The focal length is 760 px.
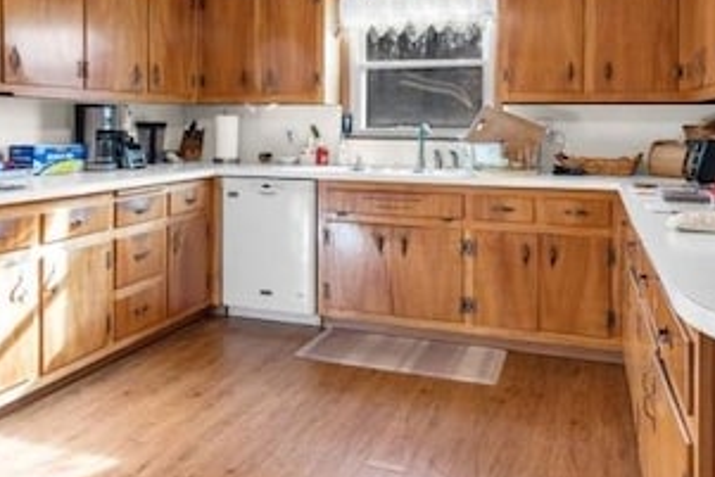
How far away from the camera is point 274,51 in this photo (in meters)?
4.79

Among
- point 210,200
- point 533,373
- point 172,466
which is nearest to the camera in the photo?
point 172,466

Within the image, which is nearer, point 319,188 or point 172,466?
point 172,466

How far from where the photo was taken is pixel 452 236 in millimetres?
4086

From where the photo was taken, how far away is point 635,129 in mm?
4323

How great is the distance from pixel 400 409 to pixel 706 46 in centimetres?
206

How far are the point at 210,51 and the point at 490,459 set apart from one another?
327cm

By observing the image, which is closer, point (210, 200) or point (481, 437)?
point (481, 437)

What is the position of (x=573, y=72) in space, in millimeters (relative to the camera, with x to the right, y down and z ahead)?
(1174, -913, 4204)

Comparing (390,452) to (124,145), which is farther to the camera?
(124,145)

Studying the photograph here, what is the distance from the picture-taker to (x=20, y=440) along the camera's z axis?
284 cm

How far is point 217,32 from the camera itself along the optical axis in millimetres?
4901

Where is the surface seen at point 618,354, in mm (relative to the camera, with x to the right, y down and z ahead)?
(1305, 579, 3943)

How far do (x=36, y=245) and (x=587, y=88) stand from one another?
9.57ft

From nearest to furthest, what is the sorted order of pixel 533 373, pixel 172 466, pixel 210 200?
pixel 172 466 → pixel 533 373 → pixel 210 200

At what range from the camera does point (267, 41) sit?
4.81 meters

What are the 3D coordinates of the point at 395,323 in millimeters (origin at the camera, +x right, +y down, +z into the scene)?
(203, 468, 4267)

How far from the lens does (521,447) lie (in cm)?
290

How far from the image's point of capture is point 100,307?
354cm

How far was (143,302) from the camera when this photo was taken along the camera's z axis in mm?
3898

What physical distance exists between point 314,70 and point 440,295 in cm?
163

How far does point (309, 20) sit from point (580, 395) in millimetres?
2717

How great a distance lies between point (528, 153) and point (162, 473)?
2.78 m
